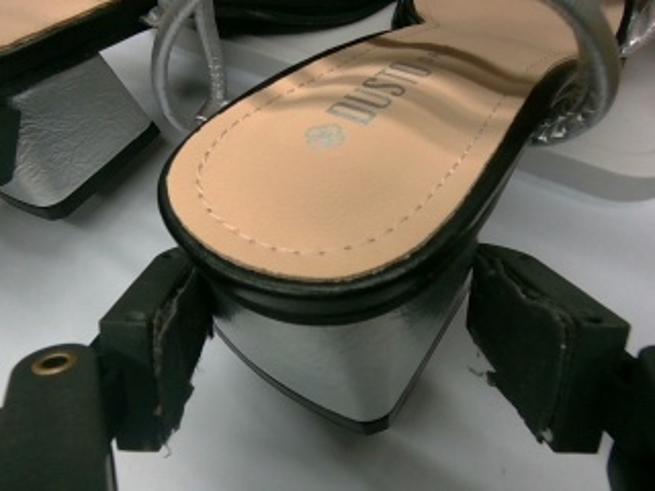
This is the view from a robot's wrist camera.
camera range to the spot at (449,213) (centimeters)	6.9
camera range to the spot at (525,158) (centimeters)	15.5
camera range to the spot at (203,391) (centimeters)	12.4
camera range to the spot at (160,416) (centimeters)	6.5
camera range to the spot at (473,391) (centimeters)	12.1
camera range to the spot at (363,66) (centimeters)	9.7
